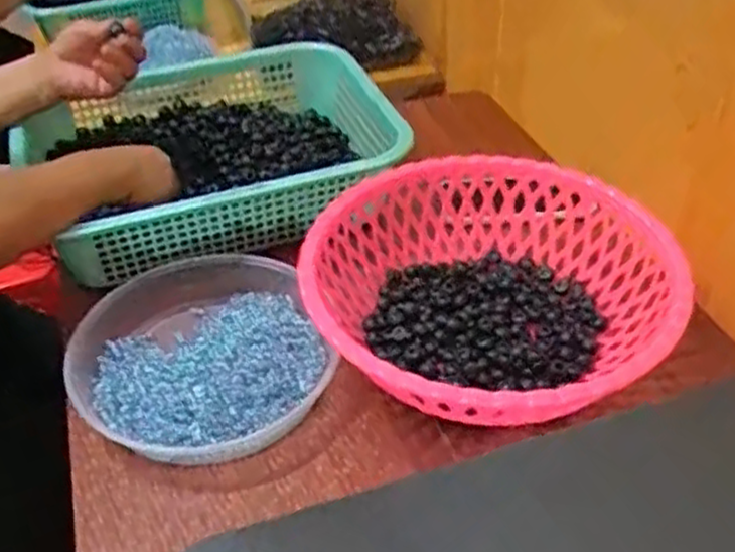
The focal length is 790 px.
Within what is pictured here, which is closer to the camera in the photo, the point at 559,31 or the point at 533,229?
the point at 533,229

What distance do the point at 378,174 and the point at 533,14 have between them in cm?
33.4

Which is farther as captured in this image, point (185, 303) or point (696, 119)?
point (185, 303)

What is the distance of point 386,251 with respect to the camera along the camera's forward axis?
75.5 cm

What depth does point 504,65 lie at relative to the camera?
0.992 m

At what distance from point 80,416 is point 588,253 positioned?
468 millimetres

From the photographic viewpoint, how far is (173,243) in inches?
30.16

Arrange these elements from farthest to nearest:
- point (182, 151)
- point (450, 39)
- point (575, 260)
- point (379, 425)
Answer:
point (450, 39) → point (182, 151) → point (575, 260) → point (379, 425)

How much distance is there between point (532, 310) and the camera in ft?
2.332

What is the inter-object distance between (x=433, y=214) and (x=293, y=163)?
18.7cm

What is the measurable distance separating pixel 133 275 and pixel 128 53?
23.0 centimetres

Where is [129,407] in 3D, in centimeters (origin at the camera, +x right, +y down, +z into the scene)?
(-20.0, 11.1, 66.1)

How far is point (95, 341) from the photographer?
0.721 metres

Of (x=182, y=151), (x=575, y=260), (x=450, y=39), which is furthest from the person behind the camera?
(x=450, y=39)

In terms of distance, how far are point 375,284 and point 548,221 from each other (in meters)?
0.179

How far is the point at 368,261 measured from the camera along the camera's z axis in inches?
29.19

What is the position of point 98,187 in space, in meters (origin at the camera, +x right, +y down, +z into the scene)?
(-0.274, -0.090, 0.800)

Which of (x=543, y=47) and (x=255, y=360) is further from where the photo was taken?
(x=543, y=47)

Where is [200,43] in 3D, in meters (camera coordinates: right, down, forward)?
(-0.257, -0.358, 1.211)

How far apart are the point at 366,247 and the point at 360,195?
4.9cm

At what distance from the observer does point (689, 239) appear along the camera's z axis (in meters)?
0.726

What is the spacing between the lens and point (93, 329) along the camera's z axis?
714 millimetres

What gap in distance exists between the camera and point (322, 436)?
65.5cm
